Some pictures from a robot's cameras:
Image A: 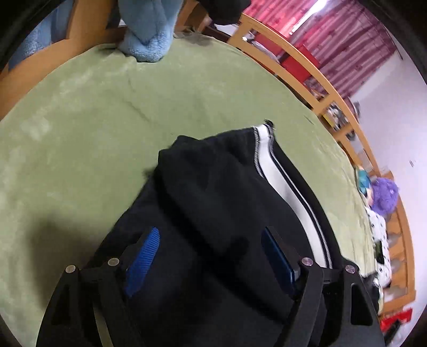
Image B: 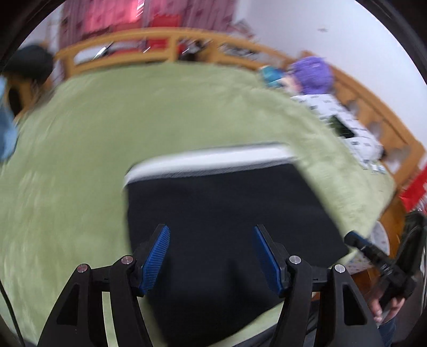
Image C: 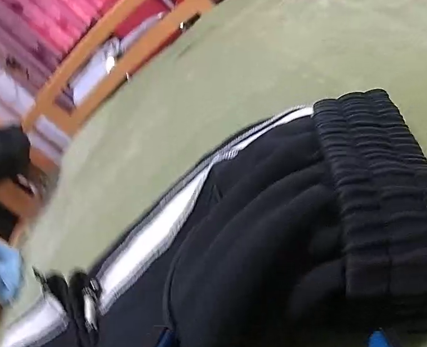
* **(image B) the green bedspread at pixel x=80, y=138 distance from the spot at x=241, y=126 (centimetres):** 47.4
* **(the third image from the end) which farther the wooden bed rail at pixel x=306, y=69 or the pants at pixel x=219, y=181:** wooden bed rail
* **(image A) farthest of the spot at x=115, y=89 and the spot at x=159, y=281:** spot at x=115, y=89
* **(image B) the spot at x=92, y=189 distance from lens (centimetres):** 25.7
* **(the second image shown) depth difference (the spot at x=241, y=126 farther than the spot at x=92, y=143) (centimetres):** 14.7
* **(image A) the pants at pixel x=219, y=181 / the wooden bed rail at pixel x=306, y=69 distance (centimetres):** 94.2
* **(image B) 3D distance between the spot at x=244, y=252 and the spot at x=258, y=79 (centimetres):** 113.3
